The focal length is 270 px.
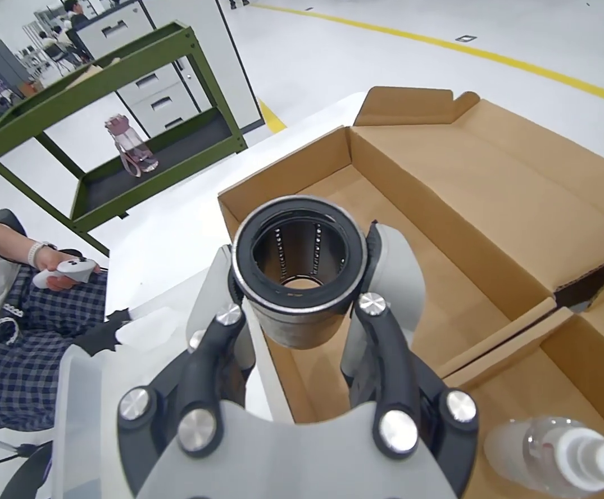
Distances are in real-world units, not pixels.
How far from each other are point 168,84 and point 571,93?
7.367 feet

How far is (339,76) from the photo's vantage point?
2.02 metres

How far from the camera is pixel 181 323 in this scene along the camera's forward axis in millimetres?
293

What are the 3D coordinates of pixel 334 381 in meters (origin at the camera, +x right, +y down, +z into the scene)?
(0.029, 0.129, 0.260)

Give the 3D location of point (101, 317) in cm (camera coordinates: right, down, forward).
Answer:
(-43.3, 14.5, 57.2)

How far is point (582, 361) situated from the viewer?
18.1cm

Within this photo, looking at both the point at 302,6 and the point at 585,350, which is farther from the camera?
the point at 302,6

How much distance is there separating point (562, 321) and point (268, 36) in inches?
160.34

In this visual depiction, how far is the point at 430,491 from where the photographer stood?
0.05 meters

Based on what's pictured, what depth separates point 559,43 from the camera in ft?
4.98

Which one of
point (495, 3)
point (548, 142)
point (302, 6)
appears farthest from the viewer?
point (302, 6)

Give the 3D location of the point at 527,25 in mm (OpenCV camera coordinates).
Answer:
(1687, -1675, 1756)

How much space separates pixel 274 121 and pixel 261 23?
295.0 cm

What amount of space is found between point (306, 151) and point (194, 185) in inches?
10.69

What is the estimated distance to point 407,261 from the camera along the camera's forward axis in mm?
100

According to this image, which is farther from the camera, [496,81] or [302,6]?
[302,6]

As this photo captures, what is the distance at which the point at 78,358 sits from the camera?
0.26 metres

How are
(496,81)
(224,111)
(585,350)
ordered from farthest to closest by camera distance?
(496,81), (224,111), (585,350)

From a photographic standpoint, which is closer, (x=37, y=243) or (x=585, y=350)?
(x=585, y=350)

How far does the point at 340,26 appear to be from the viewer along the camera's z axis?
2.73m

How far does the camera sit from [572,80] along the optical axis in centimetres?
127.2

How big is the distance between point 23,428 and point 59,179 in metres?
2.67

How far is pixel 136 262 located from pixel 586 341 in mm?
574
